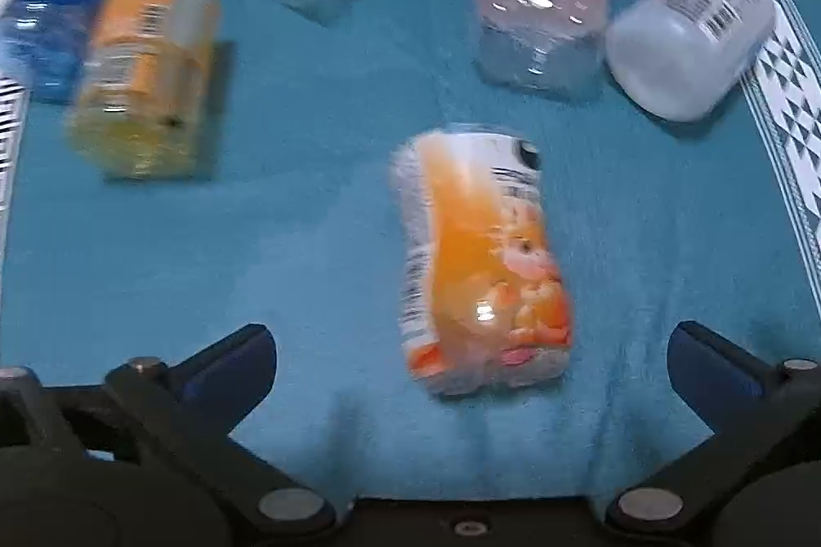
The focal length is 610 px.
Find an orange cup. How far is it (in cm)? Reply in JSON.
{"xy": [484, 269], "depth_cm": 19.2}
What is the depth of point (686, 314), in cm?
24.8
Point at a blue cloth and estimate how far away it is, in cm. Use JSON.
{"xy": [319, 213], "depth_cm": 25.3}
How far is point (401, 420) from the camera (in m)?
0.22
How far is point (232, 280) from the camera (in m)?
0.24
